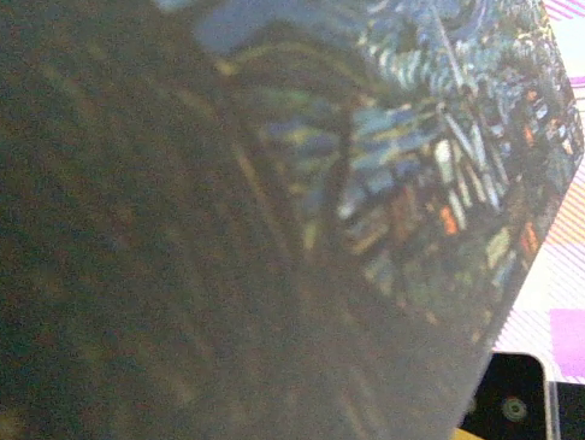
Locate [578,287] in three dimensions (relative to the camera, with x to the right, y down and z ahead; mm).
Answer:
(386, 91, 658)

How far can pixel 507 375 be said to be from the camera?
7.48 inches

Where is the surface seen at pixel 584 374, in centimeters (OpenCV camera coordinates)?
(37.7, 20.0, 62.8)

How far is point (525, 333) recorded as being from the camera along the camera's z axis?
66.1 cm

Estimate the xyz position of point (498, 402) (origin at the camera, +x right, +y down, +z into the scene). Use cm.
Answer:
(8.1, 7.2, 19.0)

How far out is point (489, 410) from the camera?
0.191 m

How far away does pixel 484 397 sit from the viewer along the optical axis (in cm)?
19.4

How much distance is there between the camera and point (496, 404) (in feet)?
0.624

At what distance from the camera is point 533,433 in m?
0.180

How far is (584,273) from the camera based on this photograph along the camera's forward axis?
660 mm

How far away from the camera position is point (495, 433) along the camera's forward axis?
0.188 metres

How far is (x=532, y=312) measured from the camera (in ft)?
2.183
